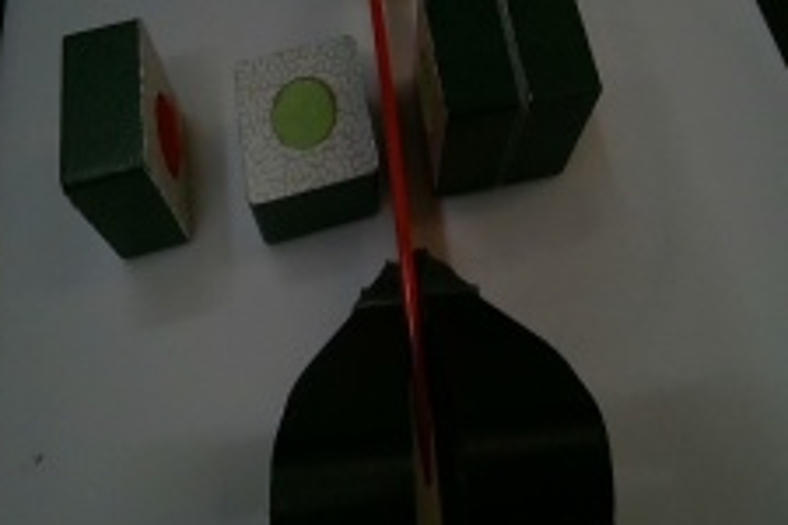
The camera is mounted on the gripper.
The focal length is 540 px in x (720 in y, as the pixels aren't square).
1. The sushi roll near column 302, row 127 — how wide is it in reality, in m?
0.032 m
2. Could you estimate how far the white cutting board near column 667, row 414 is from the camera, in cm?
14.0 cm
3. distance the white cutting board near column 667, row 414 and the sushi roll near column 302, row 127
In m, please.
0.110 m
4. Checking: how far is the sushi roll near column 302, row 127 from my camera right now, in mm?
140 mm
